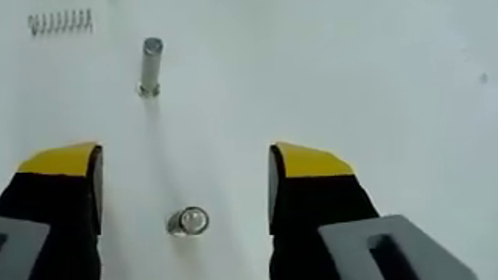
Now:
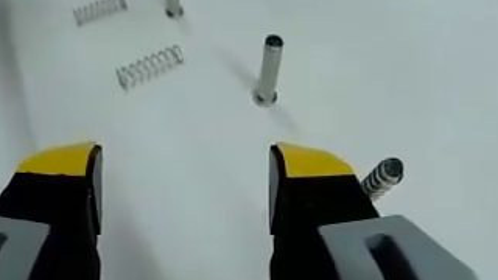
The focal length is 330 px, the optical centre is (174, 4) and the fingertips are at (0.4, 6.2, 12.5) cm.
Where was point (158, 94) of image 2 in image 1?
[58, 51]
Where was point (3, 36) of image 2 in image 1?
out of view
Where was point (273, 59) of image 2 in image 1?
[151, 62]
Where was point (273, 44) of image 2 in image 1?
[151, 48]
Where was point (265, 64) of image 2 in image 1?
[144, 64]
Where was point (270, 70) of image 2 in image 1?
[148, 69]
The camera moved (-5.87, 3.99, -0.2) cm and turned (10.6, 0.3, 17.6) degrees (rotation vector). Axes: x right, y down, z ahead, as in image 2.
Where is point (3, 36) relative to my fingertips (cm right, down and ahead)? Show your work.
In image 1: out of view, so can't triangulate
Estimated depth ≈ 30.1 cm
Right of the camera ≈ -17.2 cm
Down from the camera ≈ 3.2 cm
Offset = (right, down, depth) - fingertips = (-17.2, 3.2, 30.1) - (0.4, 6.2, 12.5) = (-17.6, -3.0, 17.6) cm
Would the fingertips close on that exact spot? no
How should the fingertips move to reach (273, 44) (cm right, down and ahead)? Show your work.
In image 1: (151, 48)
Lens distortion: small
Corrected for the turn = (151, 48) rotated by (-10.6, -0.3, -17.6) degrees = (173, 117)
Shift in x = 173 - 273 = -100 px
Pixels from centre = 173 - 174 = -1 px
Depth = (focal length × move right - pixels from centre × move ahead) / shift = (330 × (-5.87) - (-1) × (-0.2)) / (-100) = (-1937.1 - 0.2) / (-100) = -1937.3 / (-100) = 19.4 cm
Right of the camera ≈ 6.0 cm
Down from the camera ≈ 2.4 cm
Offset = (right, down, depth) - fingertips = (6.0, 2.4, 19.4) - (0.4, 6.2, 12.5) = (5.6, -3.8, 6.9) cm
Would the fingertips close on that exact spot? no
